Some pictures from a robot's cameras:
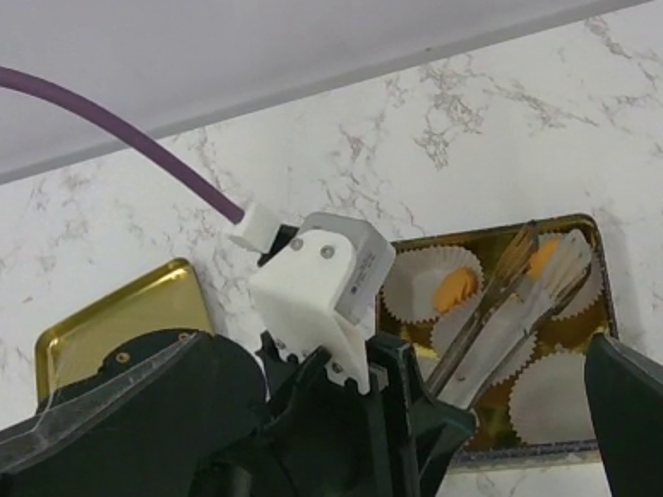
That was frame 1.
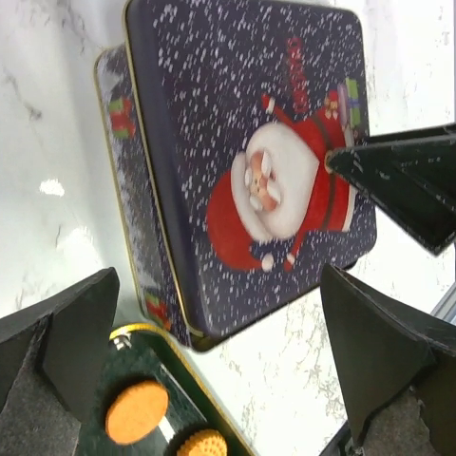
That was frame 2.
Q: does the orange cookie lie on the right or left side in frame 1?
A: Right.
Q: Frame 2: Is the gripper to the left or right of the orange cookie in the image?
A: Right.
